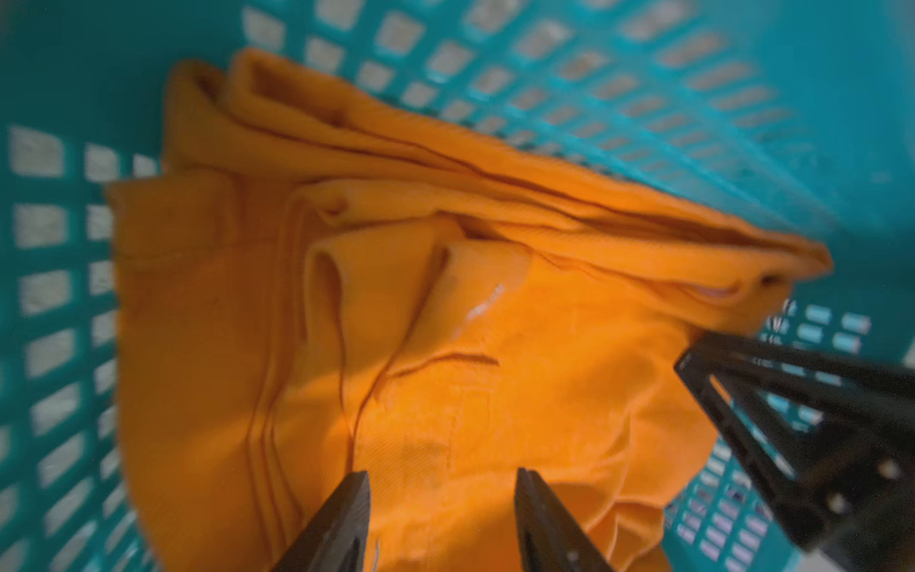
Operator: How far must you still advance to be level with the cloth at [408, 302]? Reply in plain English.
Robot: The gripper's remaining advance to be level with the cloth at [408, 302] is 0.036 meters.
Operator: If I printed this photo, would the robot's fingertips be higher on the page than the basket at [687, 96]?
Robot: Nope.
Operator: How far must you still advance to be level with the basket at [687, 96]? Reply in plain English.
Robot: The gripper's remaining advance to be level with the basket at [687, 96] is 0.021 meters.
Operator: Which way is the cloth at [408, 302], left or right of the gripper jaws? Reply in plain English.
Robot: The lateral correction needed for the cloth at [408, 302] is to the left.
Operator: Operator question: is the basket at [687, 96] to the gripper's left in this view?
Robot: nope
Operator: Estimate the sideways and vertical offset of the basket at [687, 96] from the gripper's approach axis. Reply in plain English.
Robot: The sideways and vertical offset from the gripper's axis to the basket at [687, 96] is 0.054 meters right and 0.092 meters up.
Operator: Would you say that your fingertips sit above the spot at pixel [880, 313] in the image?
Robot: Nope.
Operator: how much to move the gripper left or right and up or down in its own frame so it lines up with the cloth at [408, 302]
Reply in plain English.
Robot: To center the cloth at [408, 302] on the tool axis, the gripper moves 0.015 meters left and 0.033 meters up.
